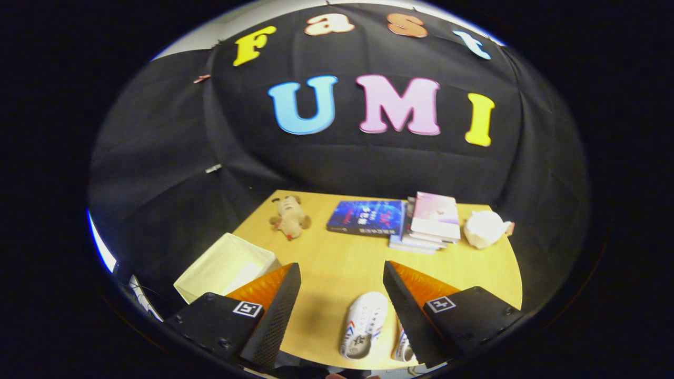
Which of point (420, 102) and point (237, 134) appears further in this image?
point (237, 134)

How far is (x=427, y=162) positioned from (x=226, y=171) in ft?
3.84

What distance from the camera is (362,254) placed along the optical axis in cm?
52.5

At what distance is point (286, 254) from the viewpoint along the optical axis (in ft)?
1.81

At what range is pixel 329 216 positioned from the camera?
72.9 centimetres

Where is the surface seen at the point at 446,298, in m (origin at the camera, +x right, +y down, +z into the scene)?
(0.057, 0.064, 0.065)

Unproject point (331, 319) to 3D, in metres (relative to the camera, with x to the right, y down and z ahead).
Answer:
(-0.026, 0.357, 0.327)

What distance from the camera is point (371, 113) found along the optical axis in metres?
0.66

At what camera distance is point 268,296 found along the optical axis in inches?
3.30

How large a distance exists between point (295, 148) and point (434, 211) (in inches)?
28.57

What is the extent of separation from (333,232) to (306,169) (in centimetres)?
44.6

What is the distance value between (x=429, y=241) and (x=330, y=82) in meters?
0.81

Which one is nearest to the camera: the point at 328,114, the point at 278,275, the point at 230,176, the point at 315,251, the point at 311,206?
the point at 278,275

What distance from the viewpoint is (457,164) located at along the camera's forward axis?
0.68 metres

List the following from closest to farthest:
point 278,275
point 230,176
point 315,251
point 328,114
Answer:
1. point 278,275
2. point 315,251
3. point 328,114
4. point 230,176

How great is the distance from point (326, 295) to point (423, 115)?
836 mm

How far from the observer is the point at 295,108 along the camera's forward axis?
0.70 metres

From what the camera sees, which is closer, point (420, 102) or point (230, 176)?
point (420, 102)

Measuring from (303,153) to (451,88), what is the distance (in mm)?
816

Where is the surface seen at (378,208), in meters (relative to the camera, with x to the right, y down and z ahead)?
(0.142, 0.053, 0.655)

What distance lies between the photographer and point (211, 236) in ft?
2.73

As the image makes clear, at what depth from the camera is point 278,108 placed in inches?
28.29

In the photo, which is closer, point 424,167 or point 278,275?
point 278,275
